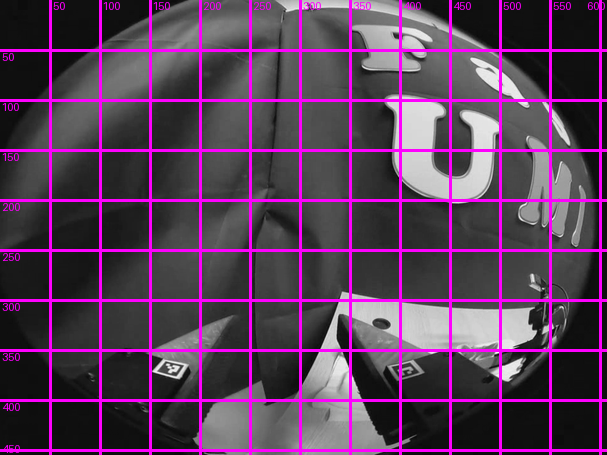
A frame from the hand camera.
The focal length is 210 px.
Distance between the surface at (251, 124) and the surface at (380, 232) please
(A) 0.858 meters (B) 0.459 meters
(B)
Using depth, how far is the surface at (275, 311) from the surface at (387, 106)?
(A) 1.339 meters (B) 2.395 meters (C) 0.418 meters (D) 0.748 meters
(D)
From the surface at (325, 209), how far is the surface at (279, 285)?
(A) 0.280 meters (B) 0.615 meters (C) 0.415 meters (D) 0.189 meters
(A)
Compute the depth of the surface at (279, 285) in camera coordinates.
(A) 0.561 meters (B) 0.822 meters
(A)
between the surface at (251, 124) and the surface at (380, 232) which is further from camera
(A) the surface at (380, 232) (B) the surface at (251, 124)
(A)
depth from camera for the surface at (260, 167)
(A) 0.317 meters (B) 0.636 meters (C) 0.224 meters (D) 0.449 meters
(D)
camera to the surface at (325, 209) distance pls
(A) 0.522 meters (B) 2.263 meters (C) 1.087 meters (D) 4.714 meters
(A)
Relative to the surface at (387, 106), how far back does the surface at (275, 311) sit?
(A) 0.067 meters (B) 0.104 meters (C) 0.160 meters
(C)
